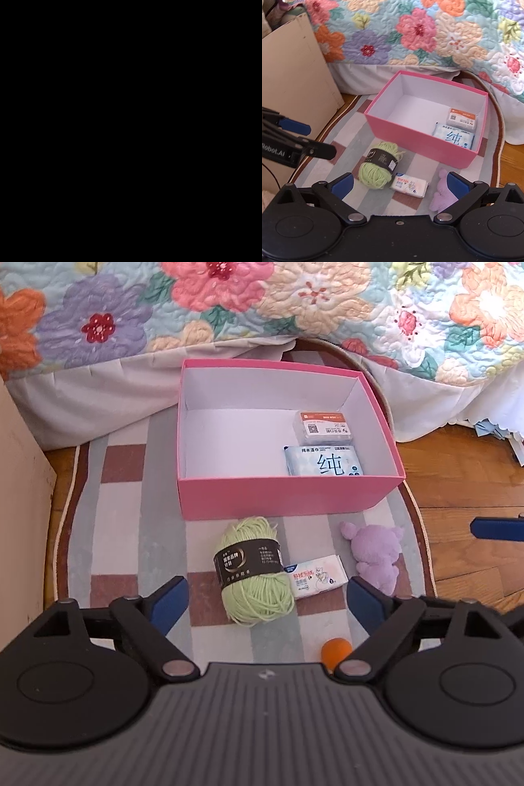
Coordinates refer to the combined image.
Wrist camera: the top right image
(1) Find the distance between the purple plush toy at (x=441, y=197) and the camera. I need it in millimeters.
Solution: around 309 millimeters
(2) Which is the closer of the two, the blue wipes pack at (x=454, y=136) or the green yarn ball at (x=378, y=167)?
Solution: the green yarn ball
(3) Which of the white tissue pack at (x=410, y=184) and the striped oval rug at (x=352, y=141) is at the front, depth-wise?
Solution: the white tissue pack
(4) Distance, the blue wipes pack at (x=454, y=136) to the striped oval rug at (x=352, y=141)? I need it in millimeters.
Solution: around 306 millimeters
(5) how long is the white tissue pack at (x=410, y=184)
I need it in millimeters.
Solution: around 83 millimeters
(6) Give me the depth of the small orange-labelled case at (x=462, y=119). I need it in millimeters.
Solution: around 411 millimeters
